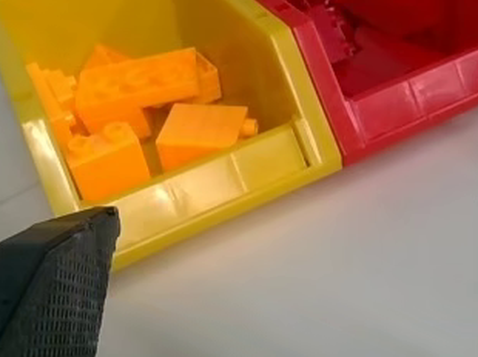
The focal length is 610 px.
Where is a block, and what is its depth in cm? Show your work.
Position in the image: (199, 130)
Endpoints: (157, 143), (248, 109)
Apparent span = √((248 - 157)² + (143 - 109)²) = 97 px
Actual span ≈ 4.5 cm
Depth = focal length × actual span / apparent span = 610 × 4.5 / 97 = 28.3 cm
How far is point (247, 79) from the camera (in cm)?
29.2
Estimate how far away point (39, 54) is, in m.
0.338
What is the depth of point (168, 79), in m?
0.309
